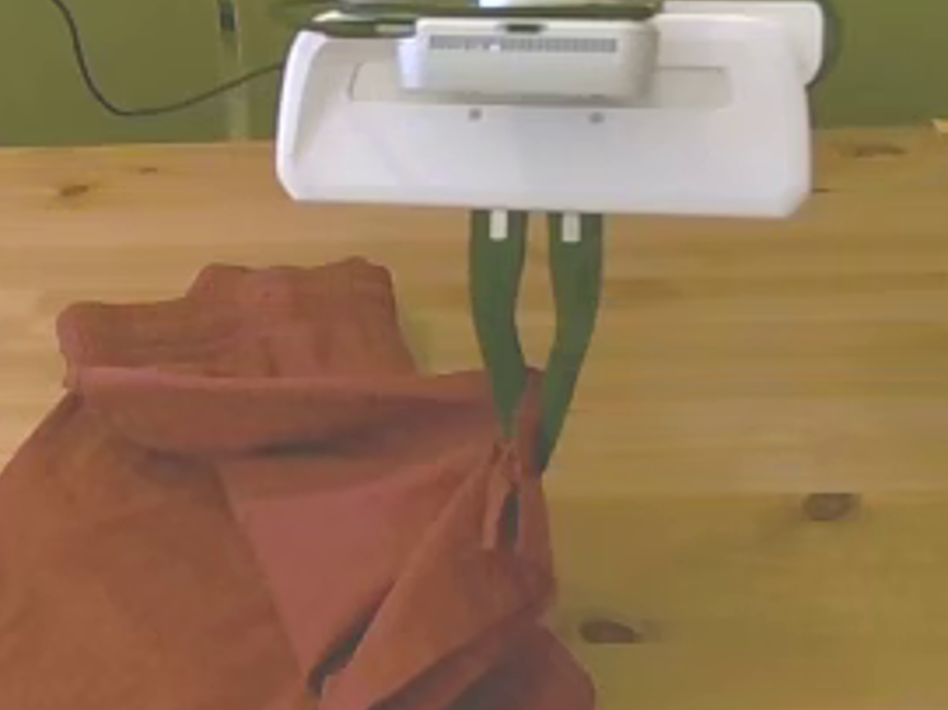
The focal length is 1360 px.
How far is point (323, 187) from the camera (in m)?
0.525
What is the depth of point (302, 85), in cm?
51.9
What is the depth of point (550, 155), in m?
0.505
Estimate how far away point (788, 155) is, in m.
0.488
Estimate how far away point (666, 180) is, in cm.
49.7
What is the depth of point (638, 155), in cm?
49.9
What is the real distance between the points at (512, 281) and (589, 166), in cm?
5.3
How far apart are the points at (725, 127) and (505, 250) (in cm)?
9.3
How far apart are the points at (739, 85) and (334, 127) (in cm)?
15.1
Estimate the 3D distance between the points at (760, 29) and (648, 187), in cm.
6.8
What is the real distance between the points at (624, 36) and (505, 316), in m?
0.113
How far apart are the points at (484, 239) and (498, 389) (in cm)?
5.8
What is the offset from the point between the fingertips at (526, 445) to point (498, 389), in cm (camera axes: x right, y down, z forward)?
-1.2, -2.3, -1.0
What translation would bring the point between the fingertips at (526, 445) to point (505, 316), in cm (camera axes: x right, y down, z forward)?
-0.9, -5.1, -1.3
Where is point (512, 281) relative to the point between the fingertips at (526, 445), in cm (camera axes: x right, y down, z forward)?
-0.7, -6.5, -1.4
